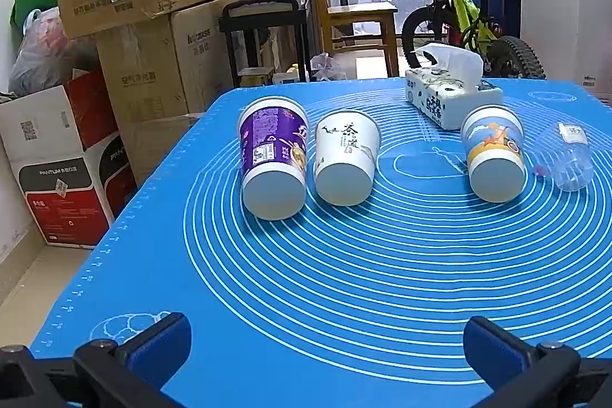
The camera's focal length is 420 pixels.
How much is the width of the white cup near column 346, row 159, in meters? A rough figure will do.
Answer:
Somewhere near 0.06 meters.
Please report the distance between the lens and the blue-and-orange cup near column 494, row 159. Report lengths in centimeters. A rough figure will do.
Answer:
34 centimeters, roughly.
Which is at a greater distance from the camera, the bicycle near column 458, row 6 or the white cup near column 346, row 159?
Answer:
The bicycle is further.
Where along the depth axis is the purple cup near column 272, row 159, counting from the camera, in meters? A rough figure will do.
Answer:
Its depth is about 0.36 meters.
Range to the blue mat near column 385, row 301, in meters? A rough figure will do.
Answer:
Estimated at 0.28 meters.
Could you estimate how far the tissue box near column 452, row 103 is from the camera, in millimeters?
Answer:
I'd say 488 millimeters.
